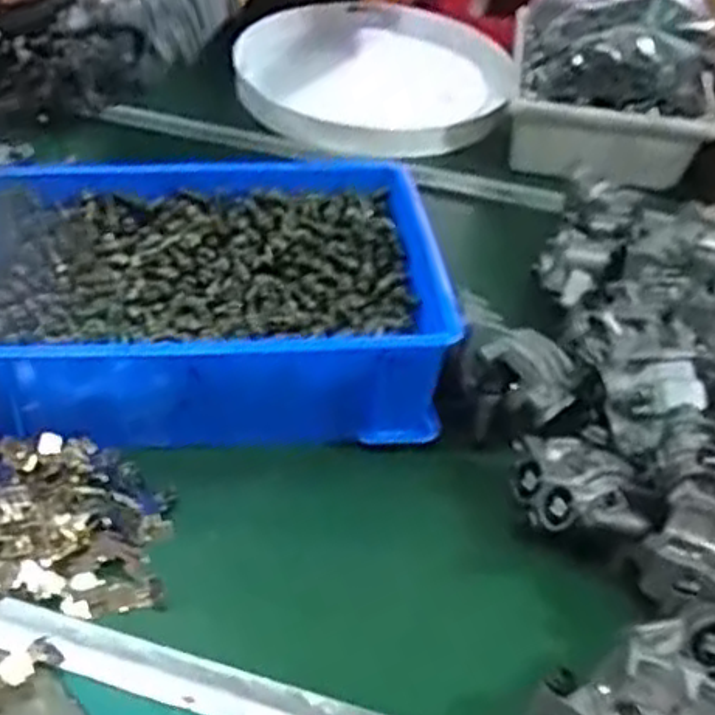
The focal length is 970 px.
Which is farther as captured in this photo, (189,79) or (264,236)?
(189,79)

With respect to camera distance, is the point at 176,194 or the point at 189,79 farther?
the point at 189,79

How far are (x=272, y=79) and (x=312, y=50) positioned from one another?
0.102 m

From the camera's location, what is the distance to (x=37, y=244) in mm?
758

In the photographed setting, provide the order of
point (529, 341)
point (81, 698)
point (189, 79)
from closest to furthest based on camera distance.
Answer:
point (81, 698) < point (529, 341) < point (189, 79)

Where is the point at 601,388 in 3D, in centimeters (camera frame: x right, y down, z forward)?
(17.5, 2.8, 75.0)

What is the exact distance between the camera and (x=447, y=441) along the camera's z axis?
28.07 inches

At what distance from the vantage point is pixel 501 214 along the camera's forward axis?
115.8 cm

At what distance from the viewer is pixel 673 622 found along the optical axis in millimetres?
560

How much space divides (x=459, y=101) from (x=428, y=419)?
0.734m

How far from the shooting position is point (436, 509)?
26.76 inches

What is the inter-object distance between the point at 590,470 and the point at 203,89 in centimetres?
82.8

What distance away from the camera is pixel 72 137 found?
110.3 cm

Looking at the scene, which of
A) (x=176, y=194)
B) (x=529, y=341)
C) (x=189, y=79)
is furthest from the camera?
(x=189, y=79)

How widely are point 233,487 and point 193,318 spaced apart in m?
0.142

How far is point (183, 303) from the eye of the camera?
74.3 centimetres

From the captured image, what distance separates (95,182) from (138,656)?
437 mm

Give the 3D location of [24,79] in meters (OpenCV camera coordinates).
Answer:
(-0.357, -0.289, 1.058)

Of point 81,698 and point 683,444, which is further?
point 683,444

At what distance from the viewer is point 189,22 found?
0.855m

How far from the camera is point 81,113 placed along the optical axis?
1108 mm

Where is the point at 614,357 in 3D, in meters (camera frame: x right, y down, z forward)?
(0.181, 0.006, 0.741)

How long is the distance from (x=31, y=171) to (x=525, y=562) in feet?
1.675
